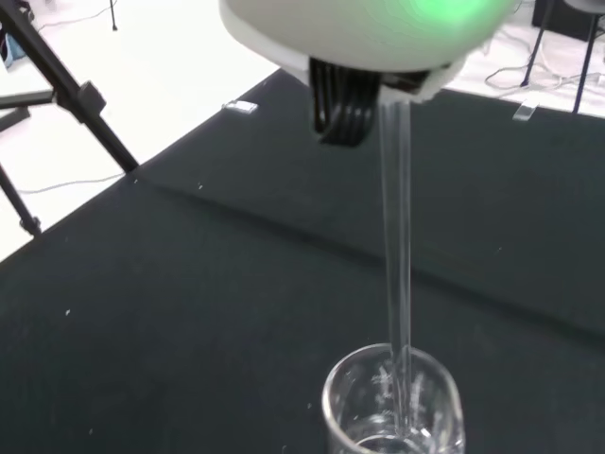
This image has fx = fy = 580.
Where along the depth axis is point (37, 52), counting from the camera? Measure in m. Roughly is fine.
Roughly 0.60 metres.
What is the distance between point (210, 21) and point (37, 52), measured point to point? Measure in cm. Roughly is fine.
Around 277 centimetres.
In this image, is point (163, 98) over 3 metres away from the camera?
no
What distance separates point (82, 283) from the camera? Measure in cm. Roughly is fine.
I'd estimate 52 centimetres.
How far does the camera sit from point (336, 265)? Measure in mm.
516 millimetres or so.
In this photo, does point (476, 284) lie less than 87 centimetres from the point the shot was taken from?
yes
